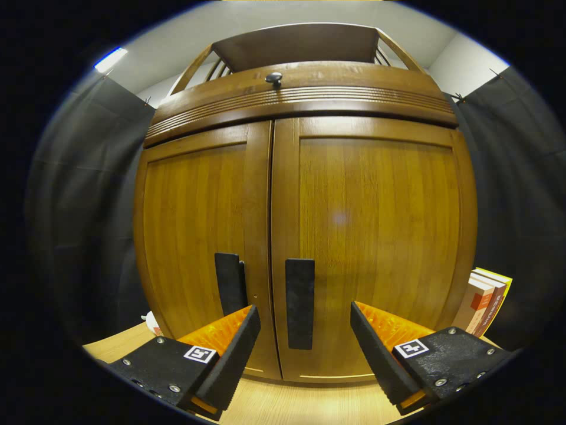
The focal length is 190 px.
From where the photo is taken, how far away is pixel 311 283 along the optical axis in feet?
0.638

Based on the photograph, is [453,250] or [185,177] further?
[185,177]

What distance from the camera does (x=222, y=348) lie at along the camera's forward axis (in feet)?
0.250

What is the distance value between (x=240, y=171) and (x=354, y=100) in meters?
0.194

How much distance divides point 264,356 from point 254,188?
0.308m

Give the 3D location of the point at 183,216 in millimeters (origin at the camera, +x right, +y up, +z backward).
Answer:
(-156, -7, -266)

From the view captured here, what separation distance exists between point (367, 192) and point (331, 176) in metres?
0.049

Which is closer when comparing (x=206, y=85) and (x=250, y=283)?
(x=250, y=283)

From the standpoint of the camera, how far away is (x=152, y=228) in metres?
0.281

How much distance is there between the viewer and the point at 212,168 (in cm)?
25.6

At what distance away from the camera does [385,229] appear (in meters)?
0.202

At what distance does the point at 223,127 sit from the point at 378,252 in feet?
0.995

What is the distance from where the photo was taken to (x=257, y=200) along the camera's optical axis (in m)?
0.235

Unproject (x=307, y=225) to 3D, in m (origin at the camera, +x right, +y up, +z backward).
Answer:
(0.029, -0.017, -0.223)

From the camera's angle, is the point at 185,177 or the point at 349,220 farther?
the point at 185,177

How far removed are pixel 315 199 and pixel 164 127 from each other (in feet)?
1.096

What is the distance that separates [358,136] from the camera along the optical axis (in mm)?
208

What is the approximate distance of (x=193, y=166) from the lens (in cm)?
26.5

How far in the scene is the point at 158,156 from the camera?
0.924 ft

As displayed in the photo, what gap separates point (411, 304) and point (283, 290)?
0.183 m

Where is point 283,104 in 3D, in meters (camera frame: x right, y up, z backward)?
(-0.004, 0.176, -0.229)
